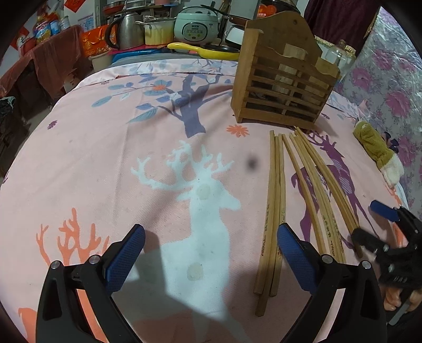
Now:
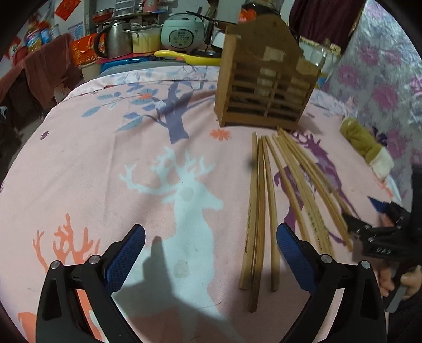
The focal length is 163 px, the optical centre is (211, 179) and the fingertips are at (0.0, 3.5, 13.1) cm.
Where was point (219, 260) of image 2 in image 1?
[235, 263]
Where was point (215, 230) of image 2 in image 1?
[231, 232]
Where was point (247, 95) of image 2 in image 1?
[266, 91]
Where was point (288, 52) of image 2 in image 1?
[309, 50]
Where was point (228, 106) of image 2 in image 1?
[246, 102]
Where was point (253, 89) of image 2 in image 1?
[272, 85]
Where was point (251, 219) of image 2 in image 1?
[269, 221]
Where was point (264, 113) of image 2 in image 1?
[282, 111]
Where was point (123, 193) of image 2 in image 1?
[135, 188]
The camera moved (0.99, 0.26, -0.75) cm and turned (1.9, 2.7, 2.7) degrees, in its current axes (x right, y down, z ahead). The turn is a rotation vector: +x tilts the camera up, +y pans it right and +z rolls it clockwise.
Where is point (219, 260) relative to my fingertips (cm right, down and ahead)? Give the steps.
In image 1: (235, 263)
Lens distortion: too large to triangulate
Depth ≈ 12.0 cm
Right of the camera ≈ 0.6 cm
Down from the camera ≈ 6.5 cm
From the fingertips = (right, down, depth) - fingertips = (0.6, 6.5, 12.0) - (0.0, 3.5, 13.1) = (0.6, 3.0, -1.1) cm
Is that point where the fingertips would close? no
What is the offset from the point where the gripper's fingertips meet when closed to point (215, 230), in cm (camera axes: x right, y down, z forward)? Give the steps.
In image 1: (231, 232)
Lens distortion: too large to triangulate
Depth ≈ 13.5 cm
Right of the camera ≈ 0.3 cm
Down from the camera ≈ 4.4 cm
From the fingertips = (right, down, depth) - fingertips = (0.3, 4.4, 13.5) - (0.0, 3.5, 13.1) = (0.3, 0.9, 0.4) cm
Is that point where the fingertips would close? maybe
